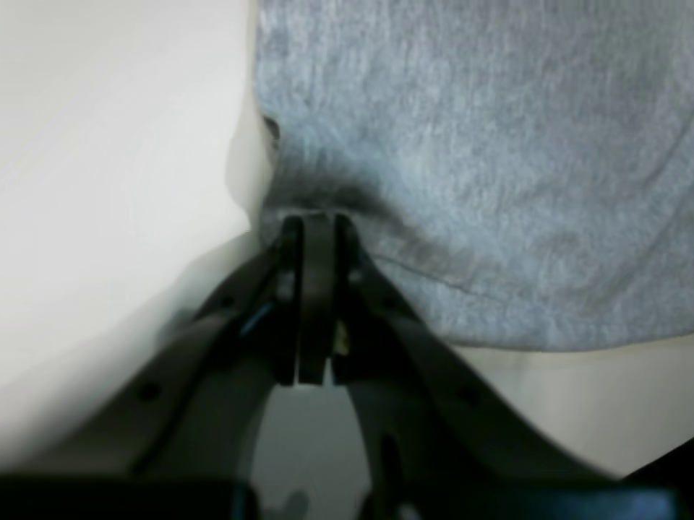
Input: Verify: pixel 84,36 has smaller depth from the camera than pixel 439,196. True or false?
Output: true
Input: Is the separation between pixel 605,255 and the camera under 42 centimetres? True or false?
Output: true
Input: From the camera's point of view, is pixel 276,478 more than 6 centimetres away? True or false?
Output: true
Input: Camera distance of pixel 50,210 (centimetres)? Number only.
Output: 9.6
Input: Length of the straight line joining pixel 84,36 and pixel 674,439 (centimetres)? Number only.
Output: 41.1
